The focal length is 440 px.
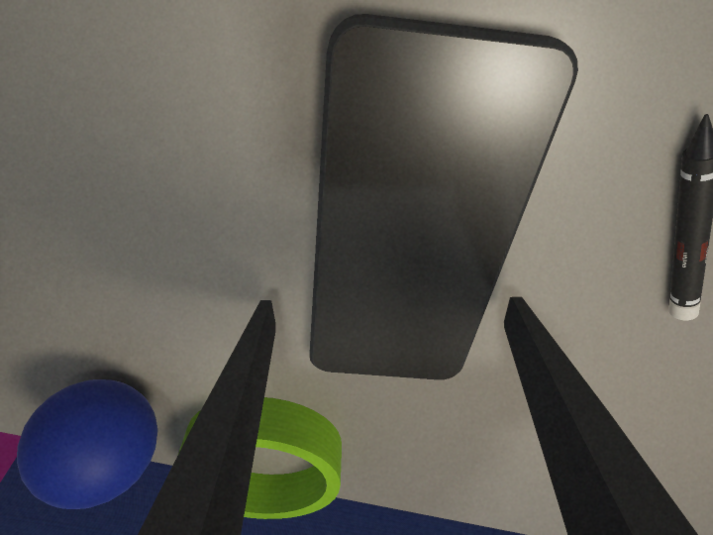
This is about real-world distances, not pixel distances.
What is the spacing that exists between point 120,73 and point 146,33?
0.051 feet

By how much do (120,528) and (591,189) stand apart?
0.577 m

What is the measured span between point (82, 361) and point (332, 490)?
14.8 centimetres

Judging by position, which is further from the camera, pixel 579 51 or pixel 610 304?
pixel 610 304

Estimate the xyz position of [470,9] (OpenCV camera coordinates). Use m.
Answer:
(0.032, -0.072, 0.122)

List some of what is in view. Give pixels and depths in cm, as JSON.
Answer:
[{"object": "ball", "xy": [87, 444], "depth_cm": 18.5}, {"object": "pen", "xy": [692, 224], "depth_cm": 15.4}, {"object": "phone", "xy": [424, 185], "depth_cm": 14.7}]

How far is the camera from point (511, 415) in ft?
0.797

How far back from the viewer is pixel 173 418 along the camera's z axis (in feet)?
0.811

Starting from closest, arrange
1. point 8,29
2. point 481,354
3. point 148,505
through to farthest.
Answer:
point 8,29 < point 481,354 < point 148,505

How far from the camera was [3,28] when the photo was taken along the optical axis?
4.97 inches

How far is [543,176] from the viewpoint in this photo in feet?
0.504

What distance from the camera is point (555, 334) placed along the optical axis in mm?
203

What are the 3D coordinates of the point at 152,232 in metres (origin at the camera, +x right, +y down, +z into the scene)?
(-0.078, -0.014, 0.169)

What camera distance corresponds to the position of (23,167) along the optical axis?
153 mm

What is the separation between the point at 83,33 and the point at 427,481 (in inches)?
11.54

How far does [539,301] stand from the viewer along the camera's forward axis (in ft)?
0.624

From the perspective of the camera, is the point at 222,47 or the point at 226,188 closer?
the point at 222,47

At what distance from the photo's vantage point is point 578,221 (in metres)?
0.165
